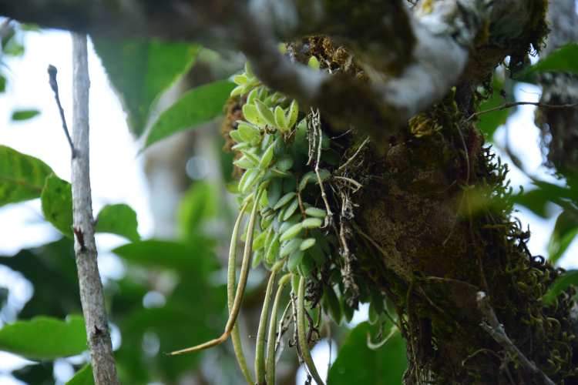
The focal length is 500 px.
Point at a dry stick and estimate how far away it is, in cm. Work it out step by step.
Pixel: (55, 90)
Endpoints: (49, 65), (74, 158)
Size in the image = sqrt((74 - 49)**2 + (158 - 65)**2) = 96 px
Actual size ~ 5.3 cm
Distance = focal length * actual size / size in the image = 500 * 5.3 / 96 = 27.6 cm
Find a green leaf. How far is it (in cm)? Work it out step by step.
Pixel: (143, 71)
Endpoints: (111, 81), (199, 50)
Size in the image = sqrt((199 - 111)**2 + (81 - 50)**2) = 93 px
Actual size ~ 6.6 cm
Distance = focal length * actual size / size in the image = 500 * 6.6 / 93 = 35.5 cm
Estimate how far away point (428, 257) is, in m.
0.250
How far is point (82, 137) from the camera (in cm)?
29.1
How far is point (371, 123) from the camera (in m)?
0.173
